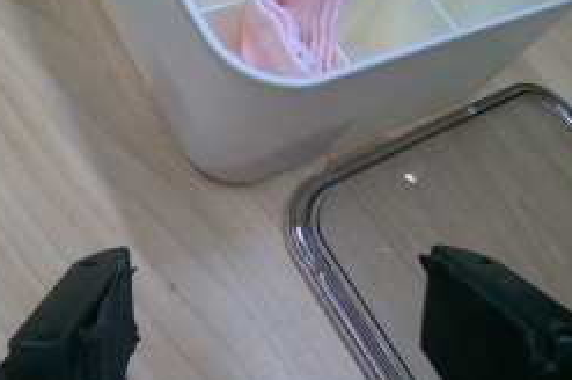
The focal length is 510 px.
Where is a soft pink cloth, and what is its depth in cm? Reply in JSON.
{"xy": [292, 5], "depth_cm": 19.3}
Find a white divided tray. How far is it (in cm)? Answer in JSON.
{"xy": [445, 56], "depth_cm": 19.0}
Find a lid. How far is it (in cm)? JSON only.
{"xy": [503, 186], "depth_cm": 26.0}
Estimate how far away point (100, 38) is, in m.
0.24
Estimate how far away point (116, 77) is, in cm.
23.0
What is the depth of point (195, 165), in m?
0.22
